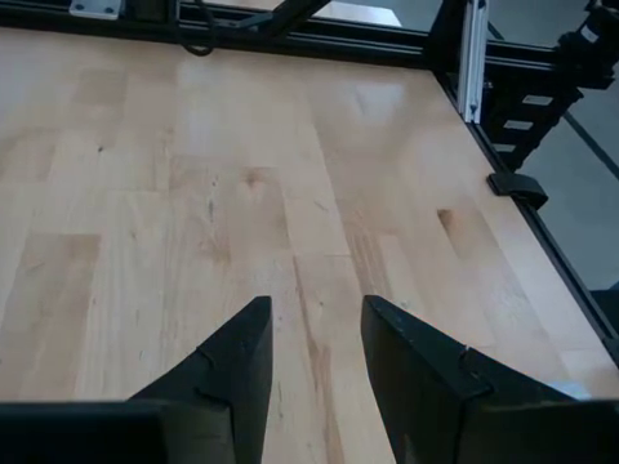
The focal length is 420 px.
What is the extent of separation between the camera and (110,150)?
0.343m

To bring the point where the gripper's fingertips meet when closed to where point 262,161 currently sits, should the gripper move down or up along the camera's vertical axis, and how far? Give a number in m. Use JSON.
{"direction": "up", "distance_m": 0.084}

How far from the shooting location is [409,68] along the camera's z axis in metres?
0.551

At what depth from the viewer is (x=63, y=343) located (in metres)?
0.235

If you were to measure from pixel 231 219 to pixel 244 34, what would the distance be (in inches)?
10.71

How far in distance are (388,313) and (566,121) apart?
8.560 ft

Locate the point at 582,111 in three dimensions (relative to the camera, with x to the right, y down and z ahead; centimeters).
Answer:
(147.6, -65.6, 239.1)

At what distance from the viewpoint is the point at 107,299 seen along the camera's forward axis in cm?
25.9

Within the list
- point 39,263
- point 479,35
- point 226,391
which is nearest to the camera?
point 226,391

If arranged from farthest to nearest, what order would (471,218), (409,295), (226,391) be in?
(471,218), (409,295), (226,391)

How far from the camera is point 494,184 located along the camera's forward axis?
1.391 ft

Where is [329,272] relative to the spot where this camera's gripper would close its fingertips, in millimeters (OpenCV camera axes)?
(13, 10, 204)

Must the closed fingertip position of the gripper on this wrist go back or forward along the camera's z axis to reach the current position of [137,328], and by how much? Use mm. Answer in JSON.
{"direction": "forward", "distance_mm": 142}

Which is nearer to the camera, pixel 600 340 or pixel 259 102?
pixel 600 340

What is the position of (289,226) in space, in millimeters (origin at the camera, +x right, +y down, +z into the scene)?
(-17, -5, 334)

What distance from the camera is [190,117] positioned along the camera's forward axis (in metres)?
0.393

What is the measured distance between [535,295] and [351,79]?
31.0 cm

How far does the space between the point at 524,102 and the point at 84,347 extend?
0.637 metres

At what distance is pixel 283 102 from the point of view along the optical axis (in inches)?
17.38

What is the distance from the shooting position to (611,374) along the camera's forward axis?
1.027ft

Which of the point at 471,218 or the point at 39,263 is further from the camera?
the point at 471,218

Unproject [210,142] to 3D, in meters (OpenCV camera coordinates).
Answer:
(-0.091, -0.082, 0.376)

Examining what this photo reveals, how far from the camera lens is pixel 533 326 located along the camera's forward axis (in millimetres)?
325

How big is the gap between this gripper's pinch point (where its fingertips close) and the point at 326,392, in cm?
16.5

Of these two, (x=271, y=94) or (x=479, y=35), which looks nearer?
(x=271, y=94)

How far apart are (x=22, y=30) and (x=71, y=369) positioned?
395mm

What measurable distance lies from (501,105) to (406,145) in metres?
0.263
